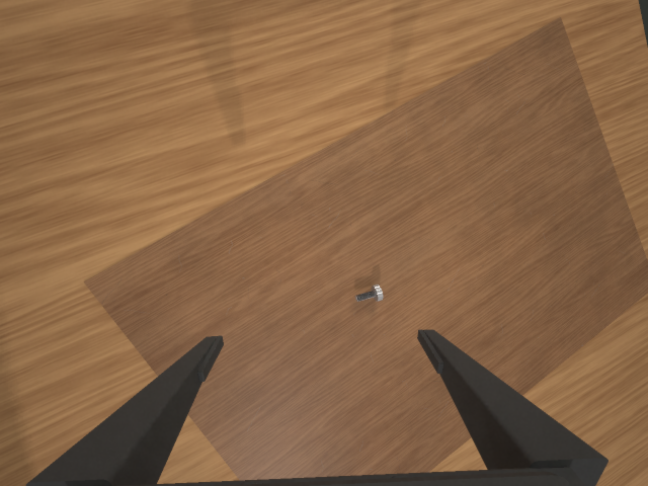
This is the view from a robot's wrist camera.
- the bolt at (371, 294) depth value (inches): 8.2
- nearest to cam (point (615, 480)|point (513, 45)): point (513, 45)
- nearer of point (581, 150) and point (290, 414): point (290, 414)
